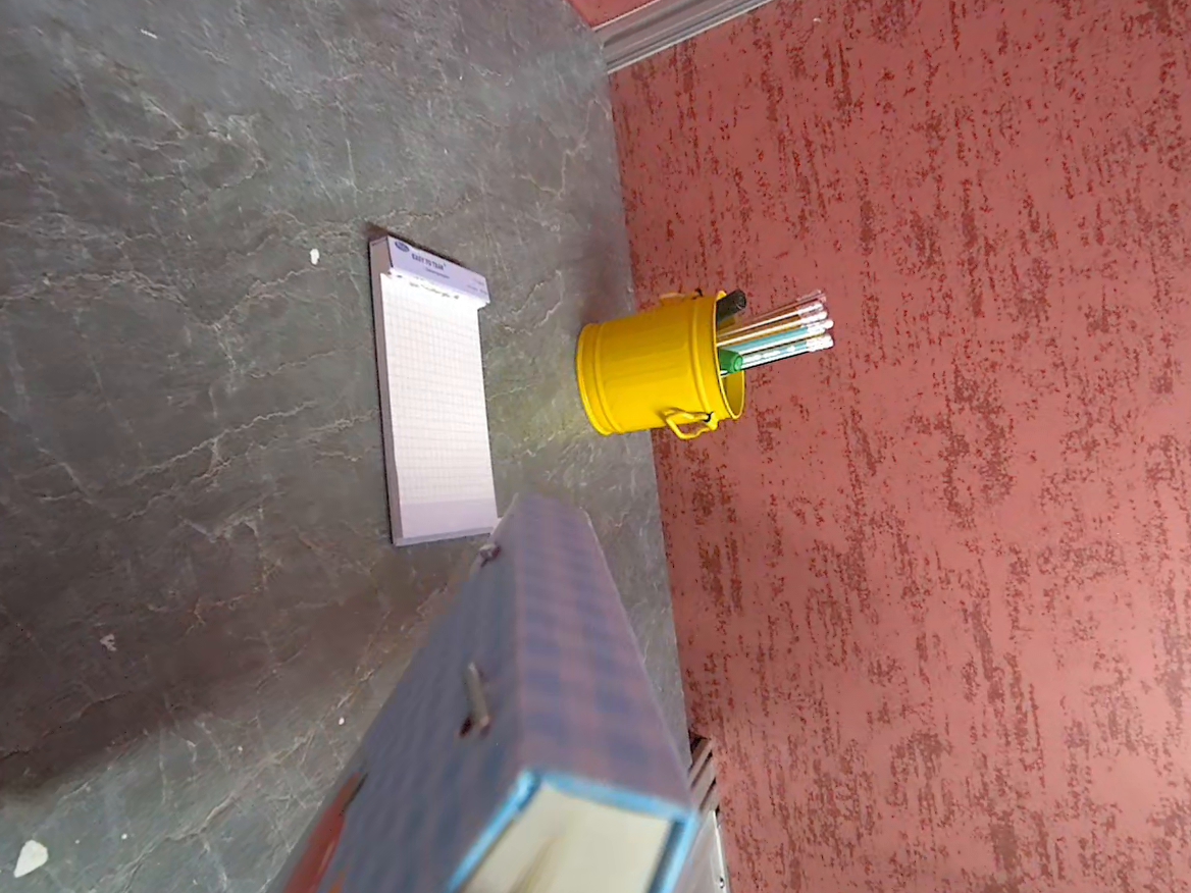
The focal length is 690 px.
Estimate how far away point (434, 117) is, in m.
0.43
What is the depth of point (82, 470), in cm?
22.4
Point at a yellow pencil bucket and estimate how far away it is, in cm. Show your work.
Position in the image: (644, 359)
Edges: (581, 392), (717, 357)
Apparent size = sqrt((717 - 581)**2 + (392 - 357)**2) = 140 px
Actual size ~ 11.2 cm
Depth = focal length * actual size / apparent size = 690 * 11.2 / 140 = 55.2 cm
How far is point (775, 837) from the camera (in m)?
0.75
